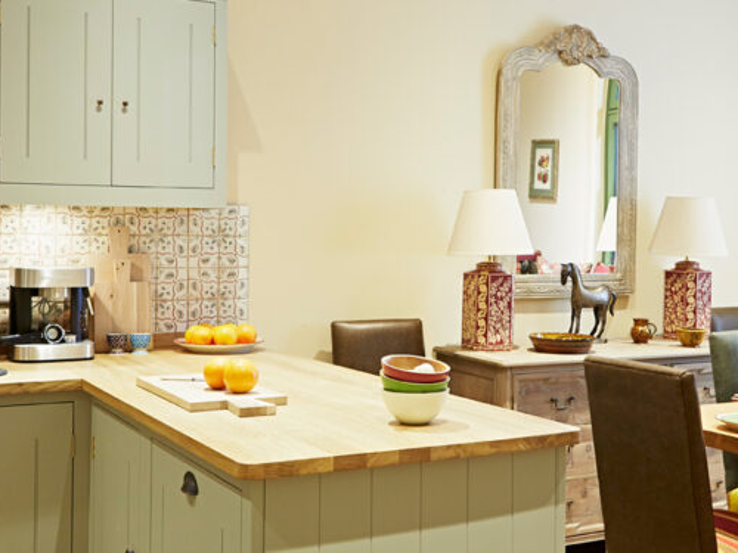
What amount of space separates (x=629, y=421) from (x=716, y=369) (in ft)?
3.52

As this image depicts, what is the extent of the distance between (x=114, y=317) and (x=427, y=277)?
4.38 feet

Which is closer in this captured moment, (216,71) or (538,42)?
(216,71)

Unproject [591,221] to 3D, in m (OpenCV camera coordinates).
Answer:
(0.98, -0.24, 4.68)

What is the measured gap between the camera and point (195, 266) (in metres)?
3.89

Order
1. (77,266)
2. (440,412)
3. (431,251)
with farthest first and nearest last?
(431,251)
(77,266)
(440,412)

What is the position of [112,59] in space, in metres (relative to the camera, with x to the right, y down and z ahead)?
(-0.81, -0.68, 3.35)

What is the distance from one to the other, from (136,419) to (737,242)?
3.60m

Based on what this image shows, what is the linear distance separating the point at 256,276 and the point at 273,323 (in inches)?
7.7

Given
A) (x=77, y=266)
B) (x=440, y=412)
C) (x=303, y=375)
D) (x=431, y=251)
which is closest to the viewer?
(x=440, y=412)

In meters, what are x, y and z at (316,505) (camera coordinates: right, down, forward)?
(-0.10, 0.42, 1.93)

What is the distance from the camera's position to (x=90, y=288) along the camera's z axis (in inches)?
144

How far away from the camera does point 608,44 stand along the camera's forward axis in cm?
474

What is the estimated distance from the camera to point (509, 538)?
2.14m

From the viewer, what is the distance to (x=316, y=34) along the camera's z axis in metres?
4.12

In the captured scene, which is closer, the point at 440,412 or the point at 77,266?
the point at 440,412

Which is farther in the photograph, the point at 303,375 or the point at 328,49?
the point at 328,49

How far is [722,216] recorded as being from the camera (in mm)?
5111

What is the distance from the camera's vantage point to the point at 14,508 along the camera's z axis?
3.02m

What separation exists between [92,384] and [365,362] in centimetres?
136

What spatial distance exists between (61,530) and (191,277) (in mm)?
1117

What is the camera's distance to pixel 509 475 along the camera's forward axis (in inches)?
84.3

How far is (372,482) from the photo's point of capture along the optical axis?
1.99 m
